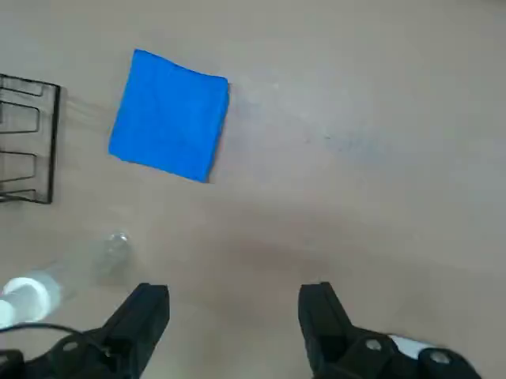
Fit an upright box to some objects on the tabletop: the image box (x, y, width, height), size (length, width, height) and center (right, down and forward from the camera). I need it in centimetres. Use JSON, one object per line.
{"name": "blue folded cloth", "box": [109, 50, 119, 132], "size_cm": [18.5, 18.3, 3.3], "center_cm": [-14.3, -12.7, 54.3]}

